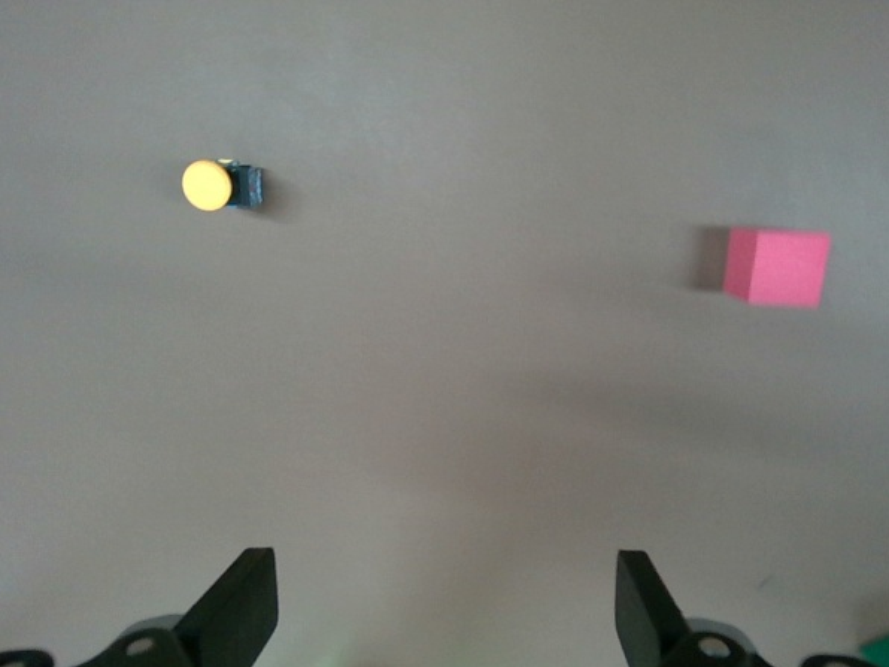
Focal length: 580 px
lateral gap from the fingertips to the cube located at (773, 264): Right: 25 cm
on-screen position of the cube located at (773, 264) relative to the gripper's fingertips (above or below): Above
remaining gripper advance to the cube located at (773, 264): 32 cm
